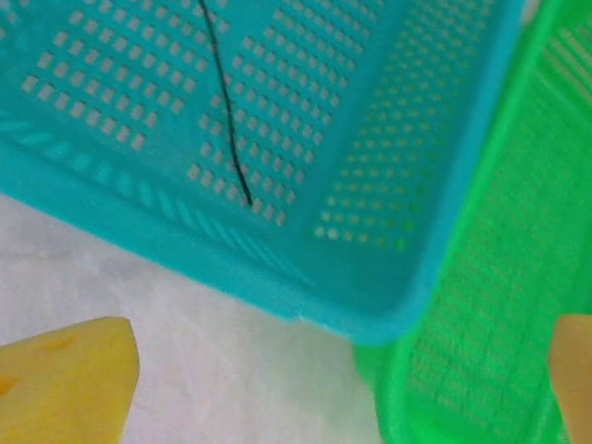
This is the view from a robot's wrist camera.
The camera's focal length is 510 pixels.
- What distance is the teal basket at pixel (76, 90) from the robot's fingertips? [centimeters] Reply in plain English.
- Distance from the claw tips to the teal basket at pixel (76, 90) is estimated at 24.7 cm.
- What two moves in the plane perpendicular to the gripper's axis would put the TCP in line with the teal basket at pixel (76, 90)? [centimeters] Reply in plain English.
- The alignment correction needed for the teal basket at pixel (76, 90) in gripper coordinates is 14.5 cm left and 2.1 cm down.
